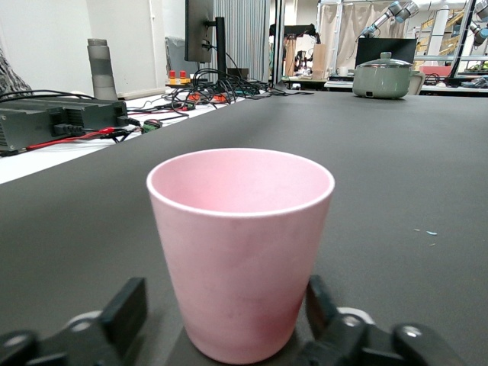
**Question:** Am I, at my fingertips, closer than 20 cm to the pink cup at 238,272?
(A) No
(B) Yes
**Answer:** B

